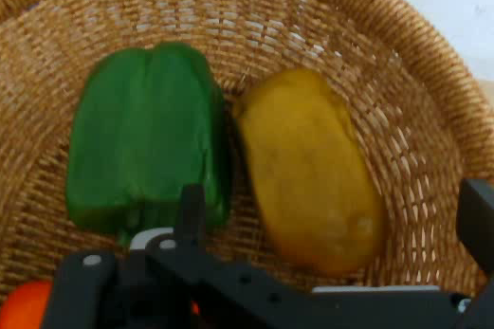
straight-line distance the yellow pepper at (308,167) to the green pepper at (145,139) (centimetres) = 6.6
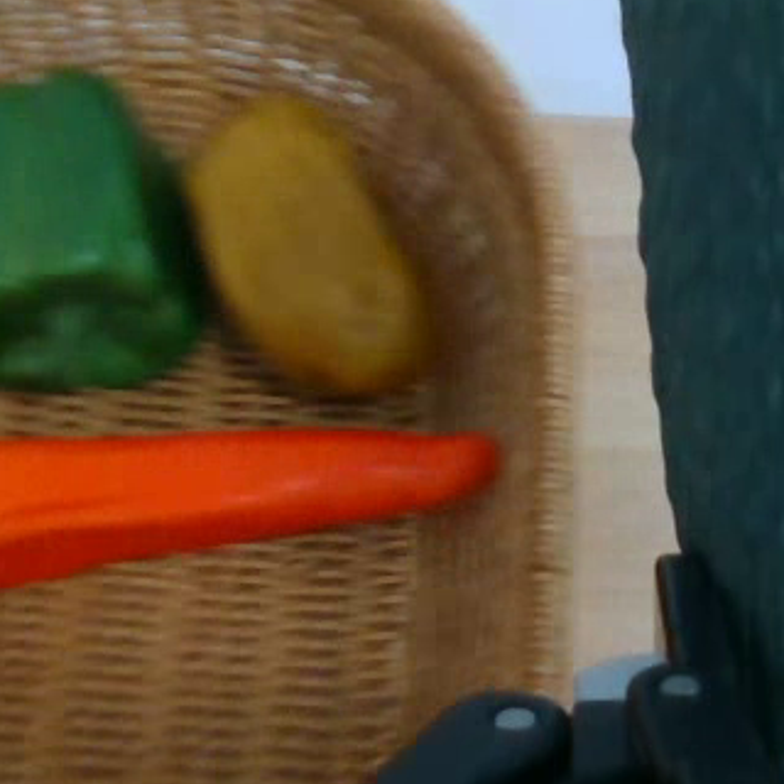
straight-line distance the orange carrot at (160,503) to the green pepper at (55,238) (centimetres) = 7.5
